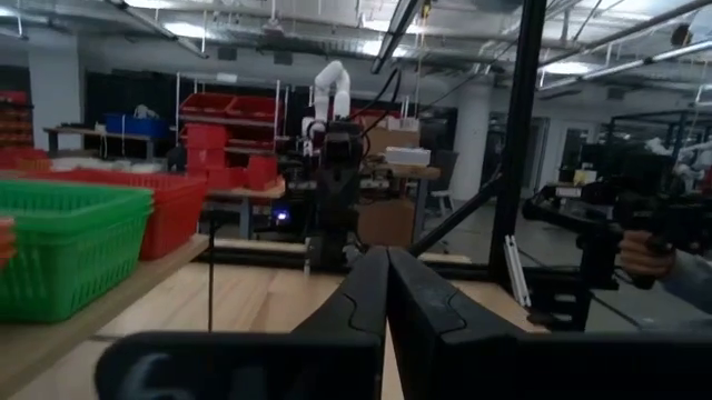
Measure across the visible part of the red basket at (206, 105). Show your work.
Physical size: about 63.6 cm
Opposite edges: (181, 105), (230, 105)
Size in pixels = 230 - 181 = 49 px
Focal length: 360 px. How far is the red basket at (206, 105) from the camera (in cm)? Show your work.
Depth = focal length * physical size / size in pixels = 360 * 63.6 / 49 = 467.3 cm
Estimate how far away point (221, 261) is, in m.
0.80
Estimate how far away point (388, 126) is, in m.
3.06
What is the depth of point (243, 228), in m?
2.83
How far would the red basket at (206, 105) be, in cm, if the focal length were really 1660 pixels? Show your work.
Depth = focal length * physical size / size in pixels = 1660 * 63.6 / 49 = 2154.6 cm
